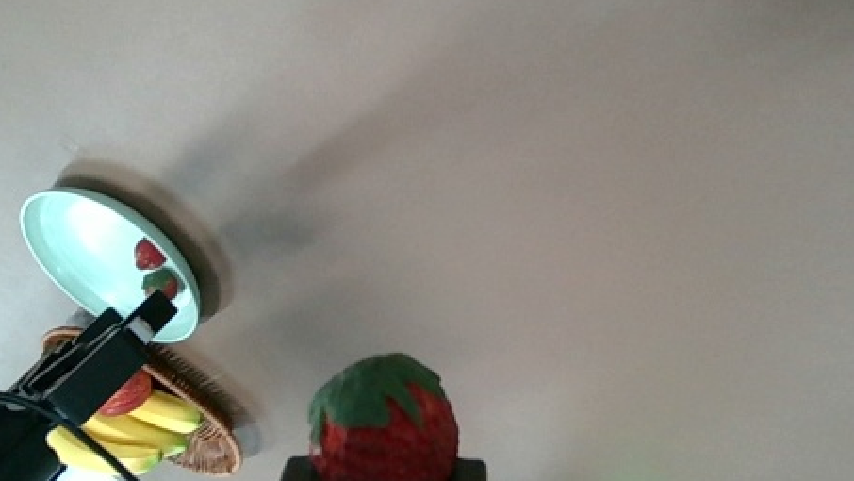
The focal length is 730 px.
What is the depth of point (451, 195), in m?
0.511
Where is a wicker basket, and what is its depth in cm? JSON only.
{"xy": [213, 453], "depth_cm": 90.2}
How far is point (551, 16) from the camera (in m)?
0.399
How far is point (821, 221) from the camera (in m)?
0.423
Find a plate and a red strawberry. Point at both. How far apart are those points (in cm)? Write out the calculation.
Plate: at (80, 232), depth: about 70.2 cm
Red strawberry: at (146, 251), depth: about 66.2 cm
Difference across the image: about 8.2 cm
Depth difference = 70.2 - 66.2 = 4.0 cm
Total distance = sqrt(difference across the image^2 + depth difference^2) = sqrt(8.2^2 + 4.0^2) = 9.1 cm
